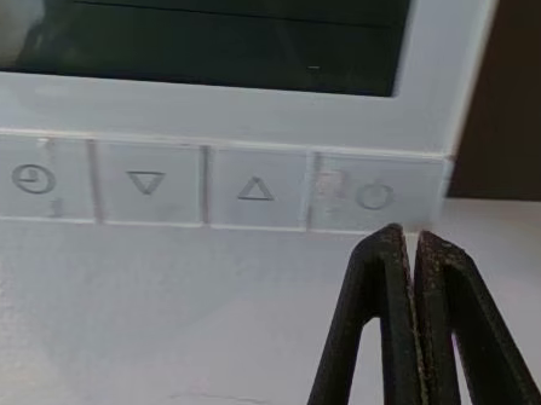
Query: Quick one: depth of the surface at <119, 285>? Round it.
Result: 15 centimetres
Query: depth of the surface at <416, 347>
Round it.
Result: 10 centimetres
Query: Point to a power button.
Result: <374, 194>
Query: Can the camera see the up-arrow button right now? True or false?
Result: true
